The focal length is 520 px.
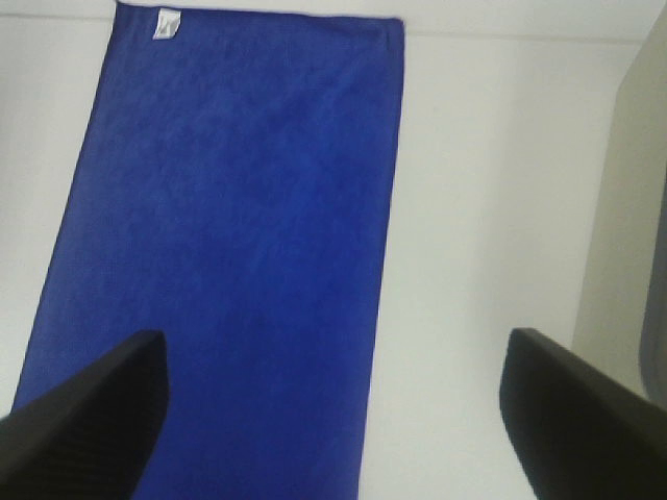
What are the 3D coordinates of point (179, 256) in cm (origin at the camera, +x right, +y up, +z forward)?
(-15.5, -2.5, 52.8)

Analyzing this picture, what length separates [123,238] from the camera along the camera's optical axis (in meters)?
0.543

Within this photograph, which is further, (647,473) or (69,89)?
(69,89)

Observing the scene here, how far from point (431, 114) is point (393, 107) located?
40 mm

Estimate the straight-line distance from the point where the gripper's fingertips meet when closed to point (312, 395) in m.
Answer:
0.374

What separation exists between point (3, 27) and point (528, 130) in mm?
613

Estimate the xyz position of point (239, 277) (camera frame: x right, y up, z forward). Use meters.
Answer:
(-0.093, -0.045, 0.514)

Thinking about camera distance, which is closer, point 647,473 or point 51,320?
point 647,473

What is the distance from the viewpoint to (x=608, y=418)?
3.20 inches

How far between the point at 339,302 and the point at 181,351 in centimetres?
15.9

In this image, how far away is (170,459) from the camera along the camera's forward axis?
0.481 metres

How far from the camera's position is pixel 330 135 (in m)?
0.538

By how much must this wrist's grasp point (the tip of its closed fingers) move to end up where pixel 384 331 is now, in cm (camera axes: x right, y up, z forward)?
(4.6, -6.1, 36.0)

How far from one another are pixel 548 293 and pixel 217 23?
0.450 meters

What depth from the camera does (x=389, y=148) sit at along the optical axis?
1.722 ft

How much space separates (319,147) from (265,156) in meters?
0.058

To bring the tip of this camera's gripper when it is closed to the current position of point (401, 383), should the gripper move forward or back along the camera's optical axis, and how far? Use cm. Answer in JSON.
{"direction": "forward", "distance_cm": 34.6}

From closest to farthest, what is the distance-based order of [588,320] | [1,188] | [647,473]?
[647,473] → [588,320] → [1,188]

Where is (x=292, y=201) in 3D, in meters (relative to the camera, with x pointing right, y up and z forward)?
(-0.042, 0.031, 0.525)

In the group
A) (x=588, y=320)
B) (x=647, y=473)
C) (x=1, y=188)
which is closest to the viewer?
(x=647, y=473)

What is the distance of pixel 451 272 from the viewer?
1.589 feet

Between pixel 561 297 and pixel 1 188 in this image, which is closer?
pixel 561 297

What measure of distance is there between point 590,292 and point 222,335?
33.3 cm

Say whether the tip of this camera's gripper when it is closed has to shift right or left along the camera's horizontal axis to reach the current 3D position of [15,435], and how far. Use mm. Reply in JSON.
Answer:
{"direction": "left", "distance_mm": 45}

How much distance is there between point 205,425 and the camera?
1.586 feet

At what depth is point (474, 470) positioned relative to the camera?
17.36 inches

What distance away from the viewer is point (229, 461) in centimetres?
47.3
